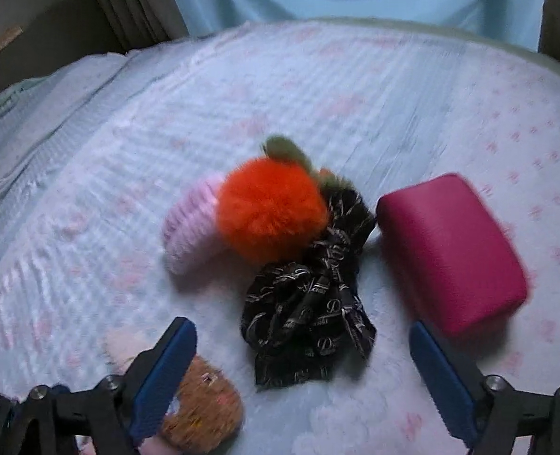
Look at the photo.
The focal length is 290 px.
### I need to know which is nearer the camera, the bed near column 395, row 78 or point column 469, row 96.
Point column 469, row 96.

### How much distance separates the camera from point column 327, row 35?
43.0 cm.

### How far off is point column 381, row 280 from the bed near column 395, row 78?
26.6 cm.

